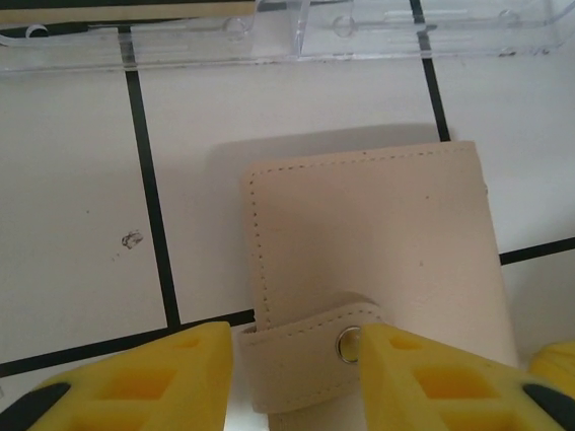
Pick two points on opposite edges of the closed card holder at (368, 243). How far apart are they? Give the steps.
Real size ≈ 7.4 cm
Edges: (254, 306), (500, 275)
Apparent size = √((500 − 254)² + (306 − 275)²) = 248 px
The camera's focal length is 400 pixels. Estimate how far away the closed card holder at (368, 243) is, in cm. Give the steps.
Depth = focal length × real size ÷ apparent size = 400 × 7.4 ÷ 248 = 11.9 cm
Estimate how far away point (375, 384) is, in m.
0.078
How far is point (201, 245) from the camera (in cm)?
12.5
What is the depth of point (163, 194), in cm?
12.5
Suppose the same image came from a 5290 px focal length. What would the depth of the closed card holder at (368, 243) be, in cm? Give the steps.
Depth = focal length × real size ÷ apparent size = 5290 × 7.4 ÷ 248 = 157.8 cm
